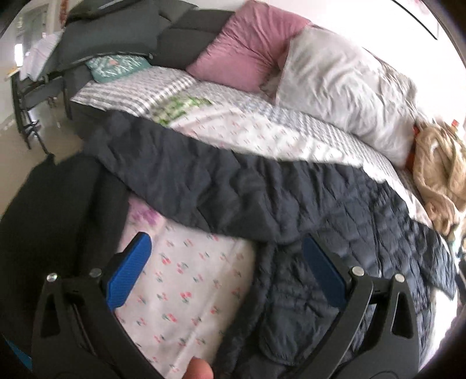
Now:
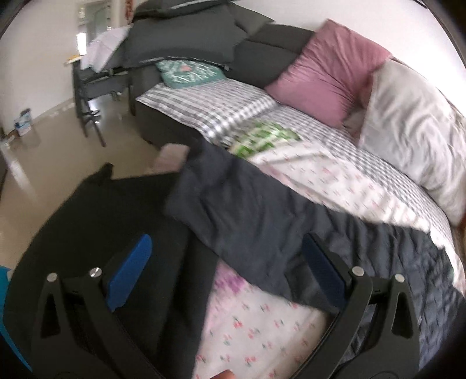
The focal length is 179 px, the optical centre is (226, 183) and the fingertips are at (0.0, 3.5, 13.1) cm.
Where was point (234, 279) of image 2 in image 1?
[148, 212]
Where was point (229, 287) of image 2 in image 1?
[144, 219]
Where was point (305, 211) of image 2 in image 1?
[209, 154]
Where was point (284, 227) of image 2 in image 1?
[187, 167]
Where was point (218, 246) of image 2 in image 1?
[127, 180]
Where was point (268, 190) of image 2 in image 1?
[166, 137]
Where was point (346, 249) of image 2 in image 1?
[258, 183]
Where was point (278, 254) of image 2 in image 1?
[187, 190]
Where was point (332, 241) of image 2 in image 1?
[240, 176]
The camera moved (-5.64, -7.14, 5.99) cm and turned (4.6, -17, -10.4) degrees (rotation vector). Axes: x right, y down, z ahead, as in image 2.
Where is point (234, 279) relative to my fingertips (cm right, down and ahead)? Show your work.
Same point in image 1: (148, 212)
Lens distortion: too large to triangulate
Depth by eye ~ 19.9 cm
Right of the camera ~ 1.0 cm
Down from the camera ~ 11.9 cm
From the fingertips = (right, down, depth) - fingertips = (1.0, 11.9, 19.9) - (0.0, 3.5, 13.1) = (1.0, 8.4, 6.8) cm
Would the fingertips close on that exact spot? no
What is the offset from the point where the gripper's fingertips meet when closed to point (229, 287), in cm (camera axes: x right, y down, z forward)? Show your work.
Same point in image 1: (144, 219)
Lens distortion: too large to triangulate
Depth by eye ~ 19.3 cm
Right of the camera ~ 0.3 cm
Down from the camera ~ 12.7 cm
From the fingertips = (right, down, depth) - fingertips = (0.3, 12.7, 19.3) - (0.0, 3.5, 13.1) = (0.3, 9.2, 6.2) cm
Would the fingertips close on that exact spot? no
